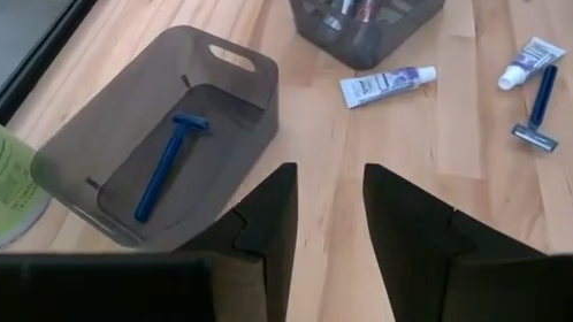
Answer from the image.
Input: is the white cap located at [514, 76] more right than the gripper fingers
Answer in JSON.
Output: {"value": true}
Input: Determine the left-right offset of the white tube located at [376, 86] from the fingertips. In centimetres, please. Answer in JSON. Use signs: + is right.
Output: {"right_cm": 7.3}
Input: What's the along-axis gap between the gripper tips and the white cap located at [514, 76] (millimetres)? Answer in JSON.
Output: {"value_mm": 288}
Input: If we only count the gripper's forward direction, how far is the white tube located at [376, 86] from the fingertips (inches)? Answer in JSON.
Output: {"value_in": 11.6}
